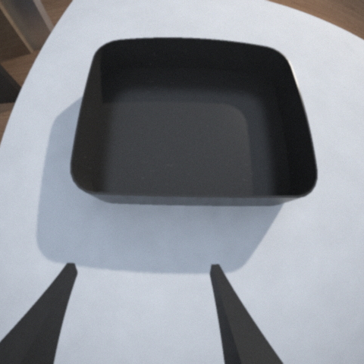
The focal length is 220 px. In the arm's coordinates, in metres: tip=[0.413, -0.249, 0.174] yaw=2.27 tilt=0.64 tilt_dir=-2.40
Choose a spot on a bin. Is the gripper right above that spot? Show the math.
Bin: at (193, 125)
Going straight down, the gripper lands at: (159, 247)
Gap right in the picture ~ 0.043 m
Gap up in the picture ~ 0.148 m
Picture right, in the arm's axes = (cos(yaw), sin(yaw)) = (cos(2.27), sin(2.27)) = (-0.644, 0.765)
Picture up, in the arm's axes = (-sin(yaw), cos(yaw)) = (-0.765, -0.644)
Move = gap right * picture right + gap up * picture up = 0.043 * (-0.644, 0.765) + 0.148 * (-0.765, -0.644) = (-0.141, -0.062) m
Goal = tip + move = (0.413, -0.249) + (-0.141, -0.062) = (0.272, -0.311) m
Length of the move = sqrt((-0.141)**2 + (-0.062)**2) = 0.154 m
Lined up (within 0.02 m)? 0.154 >= 0.02, so no
